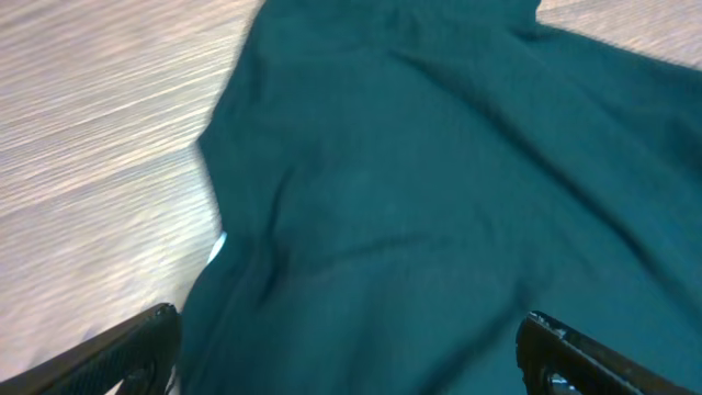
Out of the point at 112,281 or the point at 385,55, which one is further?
the point at 385,55

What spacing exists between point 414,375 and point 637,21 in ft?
1.23

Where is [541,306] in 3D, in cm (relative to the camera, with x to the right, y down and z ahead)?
(13.9, 8.0, 26.1)

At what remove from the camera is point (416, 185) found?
10.48 inches

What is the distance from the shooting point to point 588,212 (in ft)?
0.92

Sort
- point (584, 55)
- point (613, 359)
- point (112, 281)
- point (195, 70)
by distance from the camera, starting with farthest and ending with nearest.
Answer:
point (584, 55), point (195, 70), point (112, 281), point (613, 359)

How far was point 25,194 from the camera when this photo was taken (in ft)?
0.75

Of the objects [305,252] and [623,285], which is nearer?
[305,252]

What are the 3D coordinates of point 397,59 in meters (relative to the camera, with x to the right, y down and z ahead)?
(0.036, -0.110, 0.283)

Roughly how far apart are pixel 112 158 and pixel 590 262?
358 millimetres

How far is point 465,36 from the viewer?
298mm

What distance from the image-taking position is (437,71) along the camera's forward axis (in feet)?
0.94

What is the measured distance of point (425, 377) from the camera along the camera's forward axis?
0.791 feet

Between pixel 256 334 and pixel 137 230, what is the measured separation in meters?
0.10

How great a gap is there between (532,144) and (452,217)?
3.71 inches

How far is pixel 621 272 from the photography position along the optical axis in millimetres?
274

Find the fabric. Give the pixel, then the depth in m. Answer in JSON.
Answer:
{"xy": [440, 198], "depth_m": 0.267}

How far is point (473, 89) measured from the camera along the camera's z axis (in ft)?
0.95
